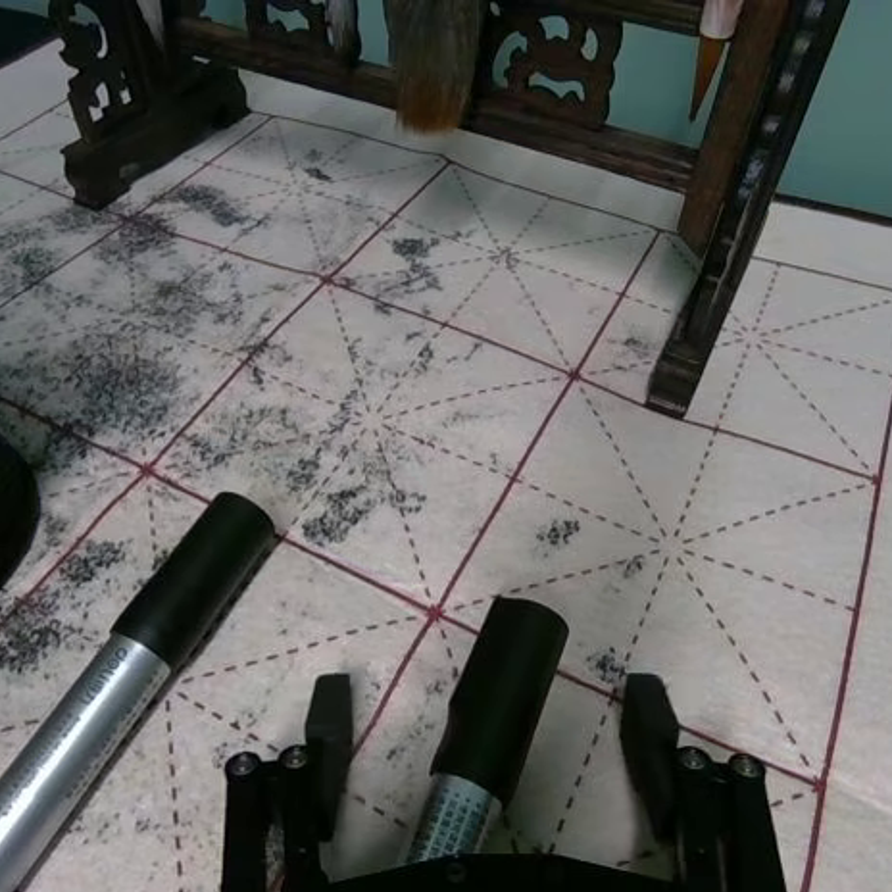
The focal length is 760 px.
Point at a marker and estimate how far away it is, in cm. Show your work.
Pixel: (170, 616)
Opposite edges: (60, 703), (115, 745)
Size in the image = sqrt((115 - 60)^2 + (745 - 703)^2) = 69 px
True size ≈ 1.5 cm
Distance = focal length * true size / size in the image = 760 * 1.5 / 69 = 16.5 cm
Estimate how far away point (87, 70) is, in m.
0.299
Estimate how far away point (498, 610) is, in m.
0.187
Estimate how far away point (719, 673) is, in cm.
19.0
